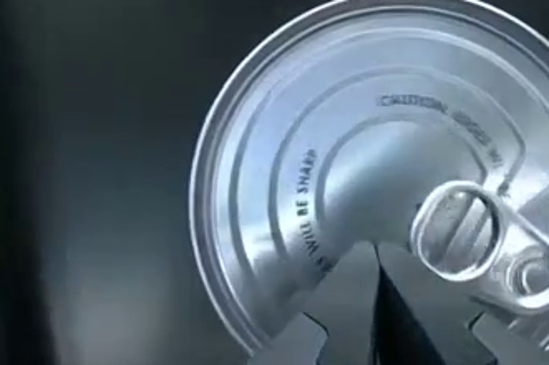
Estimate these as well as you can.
Tell me whether the hand should shift up or down, as the wrist camera sees it, to point at the tin near (408, 173). Reply in plain English.

Judging by the wrist camera, the tool tip reaches alignment with the tin near (408, 173) by moving up.

How much distance separates the camera from the tin near (408, 173)? Reply in plain English.

The estimated depth of the tin near (408, 173) from the camera is 5 inches.

